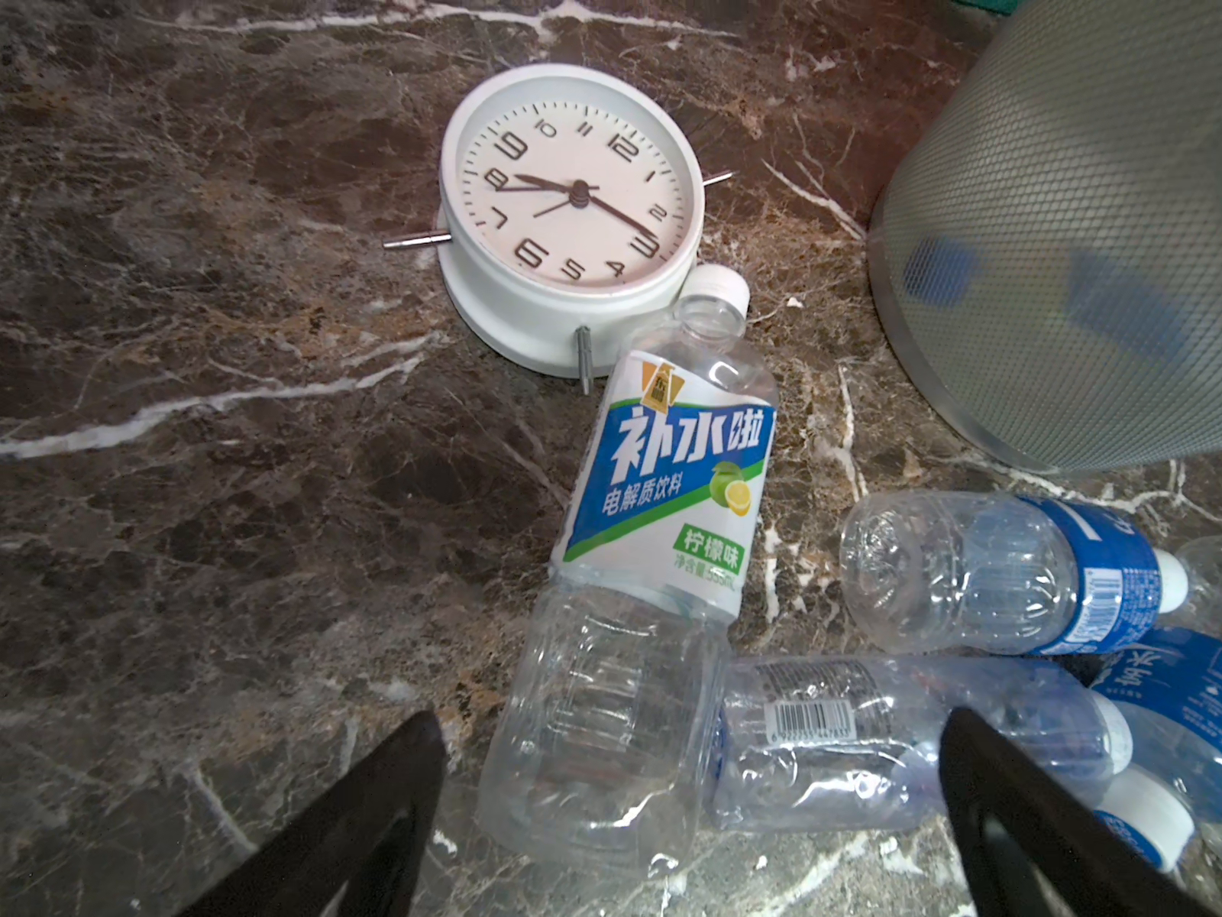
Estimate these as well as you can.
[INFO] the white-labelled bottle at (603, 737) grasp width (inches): 2.3
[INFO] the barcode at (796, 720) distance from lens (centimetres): 16.7
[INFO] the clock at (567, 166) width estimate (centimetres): 9.6
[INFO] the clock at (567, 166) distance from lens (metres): 0.211
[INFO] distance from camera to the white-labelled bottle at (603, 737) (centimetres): 14.1
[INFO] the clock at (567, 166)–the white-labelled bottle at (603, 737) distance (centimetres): 19.5
